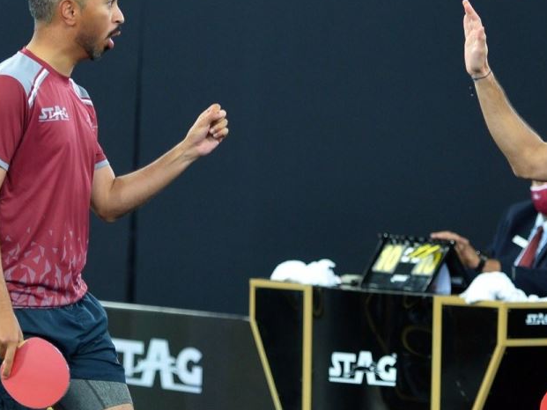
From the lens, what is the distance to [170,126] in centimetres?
1518

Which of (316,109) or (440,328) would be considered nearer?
(440,328)

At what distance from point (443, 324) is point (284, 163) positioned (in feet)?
13.7

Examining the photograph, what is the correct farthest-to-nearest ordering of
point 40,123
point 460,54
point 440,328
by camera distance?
point 460,54 > point 440,328 > point 40,123

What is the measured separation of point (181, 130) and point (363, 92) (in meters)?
1.49

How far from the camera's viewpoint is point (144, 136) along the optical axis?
50.3 feet

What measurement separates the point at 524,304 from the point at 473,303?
0.61 feet

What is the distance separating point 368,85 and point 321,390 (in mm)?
3221

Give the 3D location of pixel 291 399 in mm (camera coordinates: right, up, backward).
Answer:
(68, -756, -11253)

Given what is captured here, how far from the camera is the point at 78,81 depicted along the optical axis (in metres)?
15.6

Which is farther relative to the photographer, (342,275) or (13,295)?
(342,275)

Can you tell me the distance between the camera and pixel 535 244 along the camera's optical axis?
11764mm

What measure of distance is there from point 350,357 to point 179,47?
4.54 metres

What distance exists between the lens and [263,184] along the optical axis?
1461 centimetres

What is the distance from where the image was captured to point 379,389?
1067 cm

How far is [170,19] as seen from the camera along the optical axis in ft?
49.6

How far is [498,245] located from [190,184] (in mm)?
3219

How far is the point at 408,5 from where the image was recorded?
13.7 meters

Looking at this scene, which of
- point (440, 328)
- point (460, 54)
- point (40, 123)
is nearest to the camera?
point (40, 123)

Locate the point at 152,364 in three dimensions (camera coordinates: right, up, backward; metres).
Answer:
(-0.61, -0.80, -14.60)

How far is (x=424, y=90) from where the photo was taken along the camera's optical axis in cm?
1363

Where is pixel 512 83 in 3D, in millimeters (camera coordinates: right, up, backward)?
(1076, 550, -13044)
